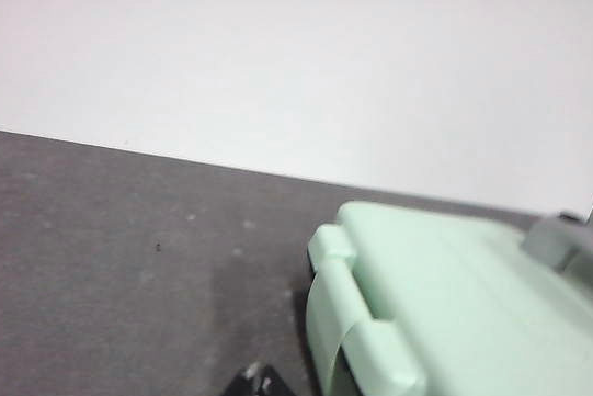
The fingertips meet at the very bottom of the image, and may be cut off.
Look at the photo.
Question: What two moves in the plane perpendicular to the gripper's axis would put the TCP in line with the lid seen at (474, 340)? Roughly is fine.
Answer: 11 centimeters to the right / 6 centimeters down.

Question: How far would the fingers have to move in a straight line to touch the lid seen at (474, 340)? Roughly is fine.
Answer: About 17 centimeters.

